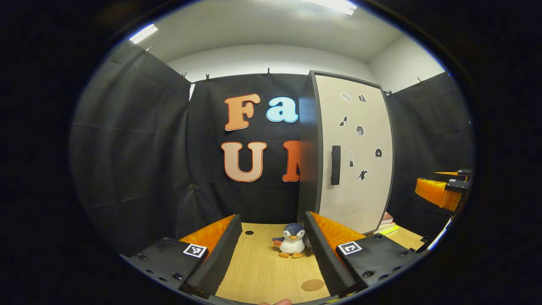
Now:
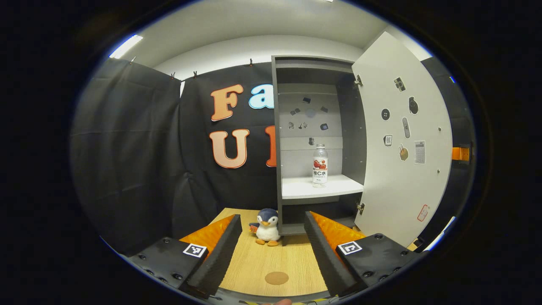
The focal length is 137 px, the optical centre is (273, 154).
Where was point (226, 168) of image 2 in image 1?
[238, 181]
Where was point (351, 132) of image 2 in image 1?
hidden
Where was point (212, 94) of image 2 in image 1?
[226, 101]
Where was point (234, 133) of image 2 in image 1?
[250, 145]
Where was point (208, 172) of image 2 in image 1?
[216, 184]
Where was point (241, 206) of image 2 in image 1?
[253, 221]
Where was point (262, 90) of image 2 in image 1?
[280, 103]
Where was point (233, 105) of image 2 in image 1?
[249, 115]
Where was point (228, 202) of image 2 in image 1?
hidden
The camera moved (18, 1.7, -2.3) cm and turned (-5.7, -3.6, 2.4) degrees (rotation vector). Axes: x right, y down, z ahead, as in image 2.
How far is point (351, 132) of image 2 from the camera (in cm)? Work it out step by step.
Match in image 1: hidden, so can't triangulate
Depth by eye ≈ 60.8 cm
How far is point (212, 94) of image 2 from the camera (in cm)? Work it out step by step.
Match in image 1: (226, 101)
Lens distortion: too large to triangulate
Depth by eye ≈ 98.8 cm
